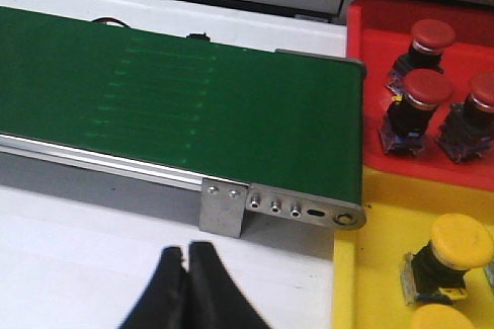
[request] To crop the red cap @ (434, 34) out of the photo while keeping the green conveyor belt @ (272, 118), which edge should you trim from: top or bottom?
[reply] top
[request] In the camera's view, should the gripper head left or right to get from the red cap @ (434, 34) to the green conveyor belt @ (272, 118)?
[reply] left
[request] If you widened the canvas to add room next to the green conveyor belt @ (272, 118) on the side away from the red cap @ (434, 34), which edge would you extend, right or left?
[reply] left
